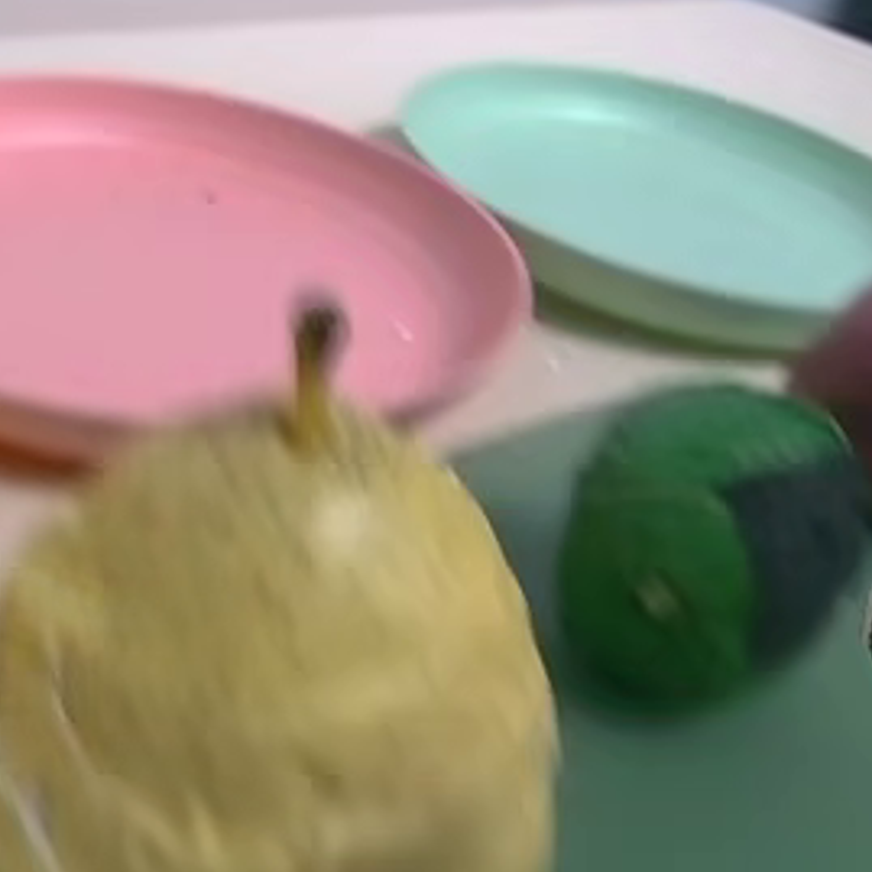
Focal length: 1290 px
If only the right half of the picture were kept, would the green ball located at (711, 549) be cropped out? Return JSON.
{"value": "no"}

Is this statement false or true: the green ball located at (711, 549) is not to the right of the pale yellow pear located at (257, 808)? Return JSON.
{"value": "false"}

